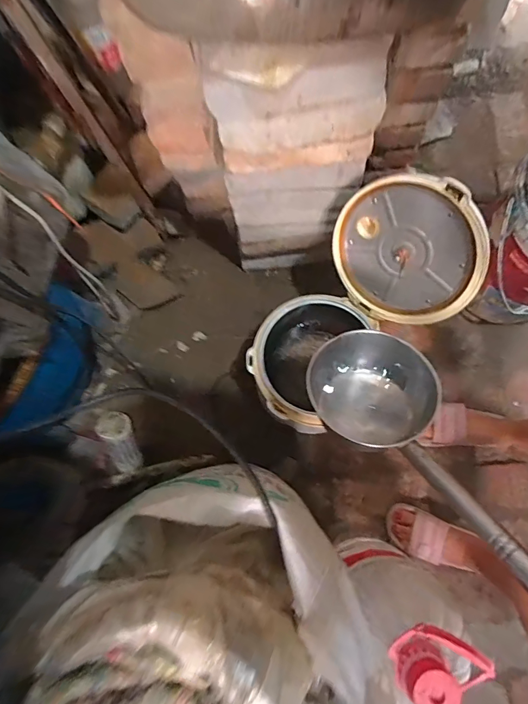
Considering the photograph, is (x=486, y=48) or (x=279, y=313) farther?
(x=486, y=48)

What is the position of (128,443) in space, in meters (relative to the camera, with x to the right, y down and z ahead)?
(-0.277, 0.189, 0.804)

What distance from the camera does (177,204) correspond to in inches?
40.51

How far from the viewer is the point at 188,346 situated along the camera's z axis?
3.253 ft

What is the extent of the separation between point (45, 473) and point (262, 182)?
71.1 cm

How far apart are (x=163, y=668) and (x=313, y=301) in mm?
627

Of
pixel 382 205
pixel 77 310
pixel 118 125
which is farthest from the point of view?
pixel 118 125

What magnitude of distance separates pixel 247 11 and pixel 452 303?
484 mm

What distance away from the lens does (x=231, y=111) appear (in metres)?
0.574

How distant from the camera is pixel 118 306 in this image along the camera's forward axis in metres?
0.947

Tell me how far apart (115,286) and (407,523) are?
0.866 m

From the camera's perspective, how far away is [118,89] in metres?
1.053

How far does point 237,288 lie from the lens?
3.387 feet

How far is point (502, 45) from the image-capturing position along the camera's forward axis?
115.7 cm

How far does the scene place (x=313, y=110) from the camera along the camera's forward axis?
568 mm

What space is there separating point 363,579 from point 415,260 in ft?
1.749

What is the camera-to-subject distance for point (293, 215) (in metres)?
0.807

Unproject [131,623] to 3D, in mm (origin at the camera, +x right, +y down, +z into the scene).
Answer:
(-85, 175, 245)

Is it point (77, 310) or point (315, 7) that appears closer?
point (315, 7)

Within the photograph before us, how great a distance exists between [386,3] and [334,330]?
1.844 feet

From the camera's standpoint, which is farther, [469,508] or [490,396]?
[490,396]

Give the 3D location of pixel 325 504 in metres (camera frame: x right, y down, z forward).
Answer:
(0.139, 0.347, 0.878)

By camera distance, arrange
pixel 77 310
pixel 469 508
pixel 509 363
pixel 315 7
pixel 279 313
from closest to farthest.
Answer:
1. pixel 469 508
2. pixel 315 7
3. pixel 279 313
4. pixel 77 310
5. pixel 509 363
